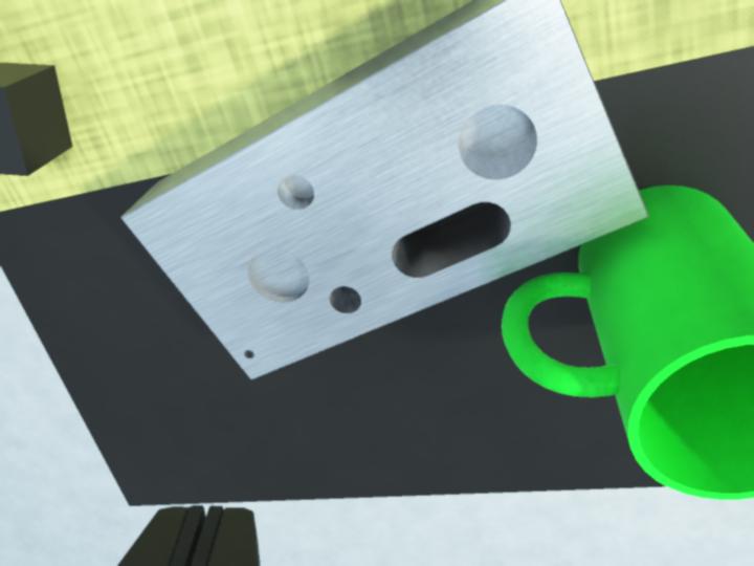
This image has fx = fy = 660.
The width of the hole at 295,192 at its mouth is 14 mm.
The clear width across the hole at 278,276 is 26 mm.
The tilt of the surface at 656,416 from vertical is 0 deg.
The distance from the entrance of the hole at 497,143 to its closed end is 23 mm.
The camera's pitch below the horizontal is 58 deg.
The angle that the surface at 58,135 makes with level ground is 90 deg.
